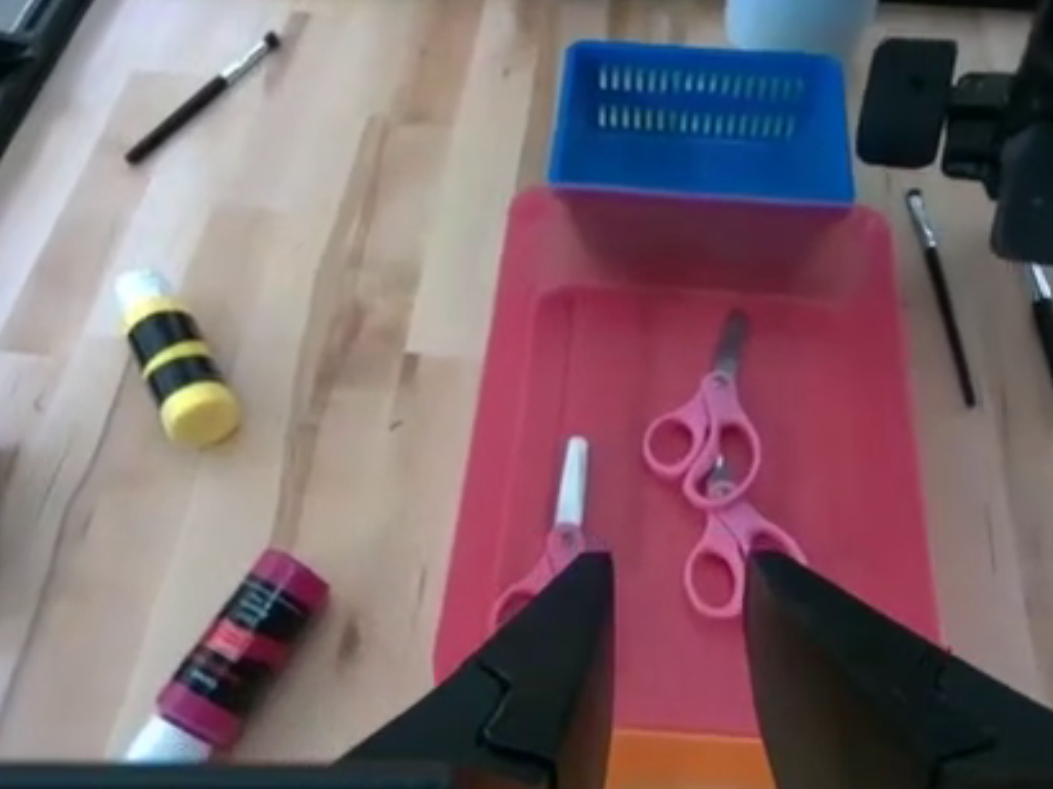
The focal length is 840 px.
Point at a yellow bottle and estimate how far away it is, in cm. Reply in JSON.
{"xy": [191, 391], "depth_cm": 38.9}
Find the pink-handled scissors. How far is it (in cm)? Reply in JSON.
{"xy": [710, 417], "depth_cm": 40.9}
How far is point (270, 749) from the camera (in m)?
0.346
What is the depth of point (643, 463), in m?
0.411
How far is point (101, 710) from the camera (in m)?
0.351
